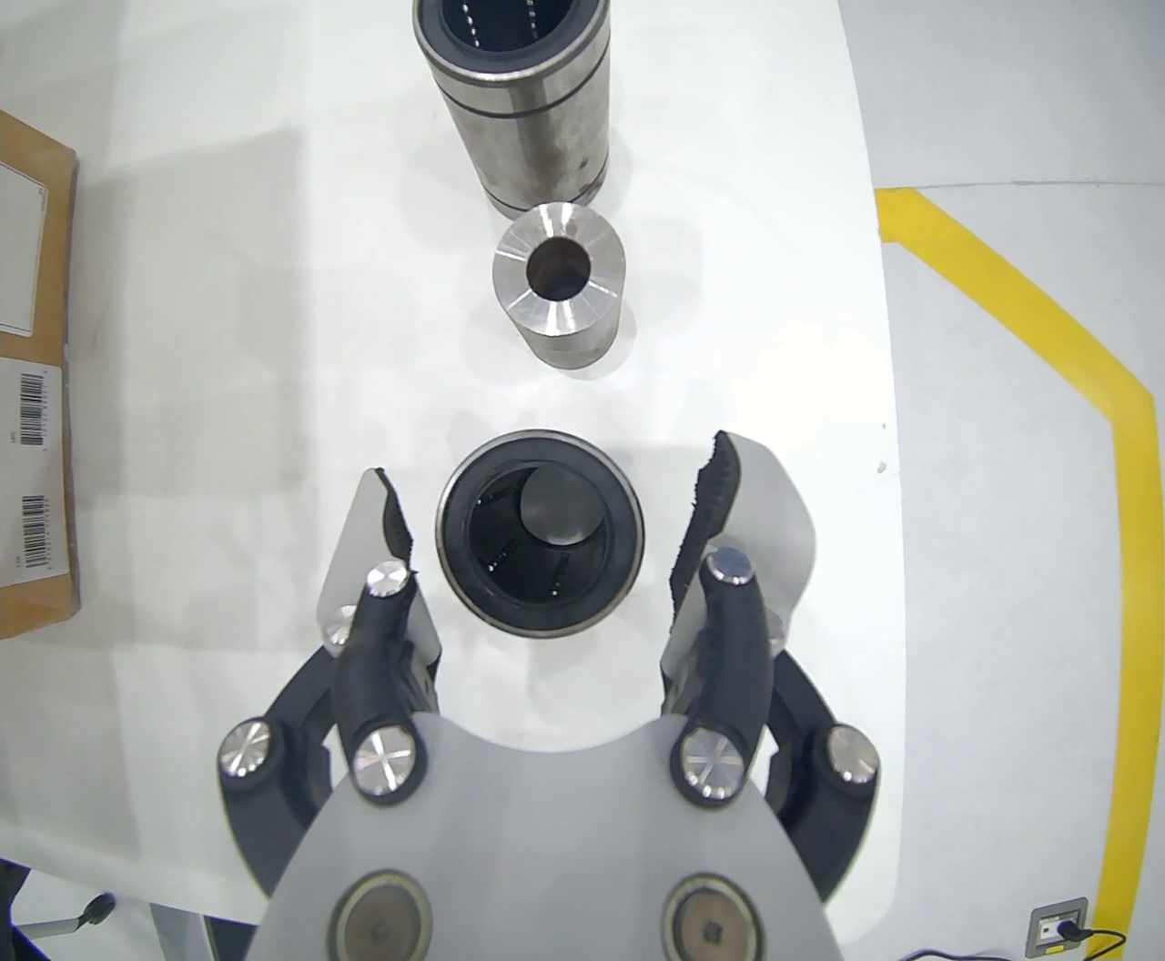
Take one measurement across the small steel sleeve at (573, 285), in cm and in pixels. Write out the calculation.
True size ≈ 3.6 cm
Edges: (493, 285), (623, 285)
Size in pixels = 623 - 493 = 130 px
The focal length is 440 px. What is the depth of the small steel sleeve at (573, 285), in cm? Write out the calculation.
Depth = focal length · true size / size in pixels = 440 · 3.6 / 130 = 12.2 cm
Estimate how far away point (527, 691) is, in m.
0.17
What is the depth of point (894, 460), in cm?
15.7
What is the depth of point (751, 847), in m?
0.05
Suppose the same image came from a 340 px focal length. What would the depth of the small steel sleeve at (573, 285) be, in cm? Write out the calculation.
Depth = focal length · true size / size in pixels = 340 · 3.6 / 130 = 9.4 cm
